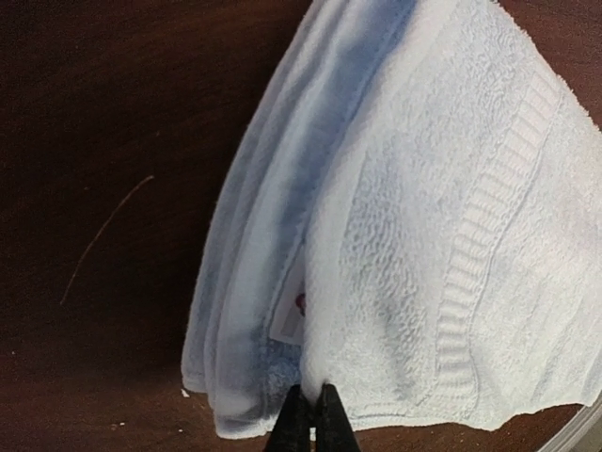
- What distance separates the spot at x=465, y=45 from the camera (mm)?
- Approximately 95 mm
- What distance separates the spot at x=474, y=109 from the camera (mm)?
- Approximately 101 mm
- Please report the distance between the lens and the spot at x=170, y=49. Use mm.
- Approximately 72 mm
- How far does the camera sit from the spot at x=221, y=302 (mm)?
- Approximately 89 mm
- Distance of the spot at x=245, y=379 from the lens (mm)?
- Approximately 93 mm
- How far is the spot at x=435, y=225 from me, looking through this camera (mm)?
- Approximately 103 mm
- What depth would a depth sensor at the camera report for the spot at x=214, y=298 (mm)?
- Approximately 90 mm
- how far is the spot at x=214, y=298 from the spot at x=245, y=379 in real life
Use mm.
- Approximately 29 mm
